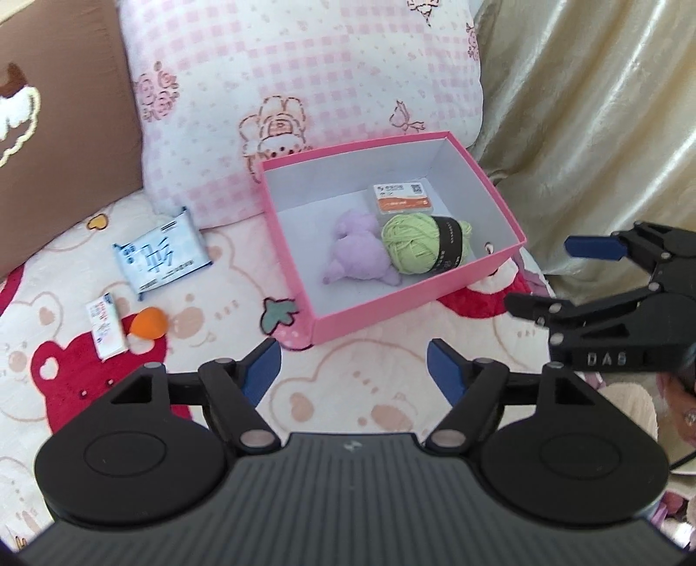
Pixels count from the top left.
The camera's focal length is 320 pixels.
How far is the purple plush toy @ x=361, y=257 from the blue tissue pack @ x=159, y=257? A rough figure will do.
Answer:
They're about 10 inches apart.
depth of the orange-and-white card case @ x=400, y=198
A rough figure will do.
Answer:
I'd estimate 18 inches.
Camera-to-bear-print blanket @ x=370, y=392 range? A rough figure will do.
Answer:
Its depth is about 14 inches.
